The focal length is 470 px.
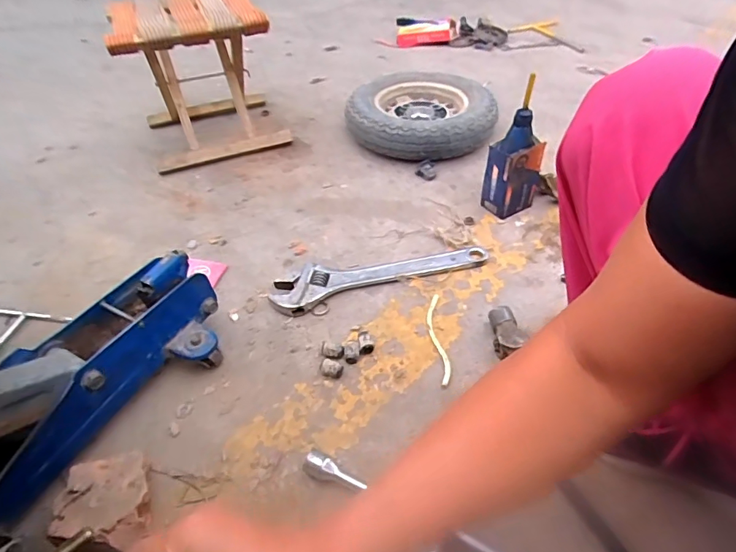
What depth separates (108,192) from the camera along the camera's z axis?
1.00 m

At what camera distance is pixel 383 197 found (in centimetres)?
94.9

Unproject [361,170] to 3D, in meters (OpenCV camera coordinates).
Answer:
(-0.014, -0.226, 1.005)

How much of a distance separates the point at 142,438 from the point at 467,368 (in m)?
0.43

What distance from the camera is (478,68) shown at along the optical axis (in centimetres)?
129.1

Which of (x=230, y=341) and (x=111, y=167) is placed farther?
(x=111, y=167)

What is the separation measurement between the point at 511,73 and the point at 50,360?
1.24 metres

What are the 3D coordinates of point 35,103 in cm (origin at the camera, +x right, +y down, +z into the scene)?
(-99.0, -51.3, 140.1)

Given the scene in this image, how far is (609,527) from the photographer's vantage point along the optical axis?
504 mm

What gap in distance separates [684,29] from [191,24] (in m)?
1.67

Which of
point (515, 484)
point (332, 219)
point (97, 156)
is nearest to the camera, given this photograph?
point (515, 484)

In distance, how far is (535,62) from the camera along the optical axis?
1325 millimetres

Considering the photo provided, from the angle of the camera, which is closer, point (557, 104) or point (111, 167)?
point (111, 167)

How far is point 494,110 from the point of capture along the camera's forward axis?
39.62 inches

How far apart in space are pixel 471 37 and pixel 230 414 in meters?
1.38

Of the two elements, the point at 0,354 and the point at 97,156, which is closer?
the point at 0,354

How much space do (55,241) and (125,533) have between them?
61.6cm

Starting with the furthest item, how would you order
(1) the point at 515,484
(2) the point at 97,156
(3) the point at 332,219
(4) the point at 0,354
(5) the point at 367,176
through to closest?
1. (2) the point at 97,156
2. (5) the point at 367,176
3. (3) the point at 332,219
4. (4) the point at 0,354
5. (1) the point at 515,484

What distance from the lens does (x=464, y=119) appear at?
0.97m

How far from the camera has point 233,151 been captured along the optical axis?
1.06m

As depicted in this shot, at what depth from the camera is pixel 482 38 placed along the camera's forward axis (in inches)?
58.13

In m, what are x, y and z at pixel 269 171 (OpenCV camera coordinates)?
(-0.215, -0.229, 1.027)

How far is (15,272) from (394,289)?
670 millimetres
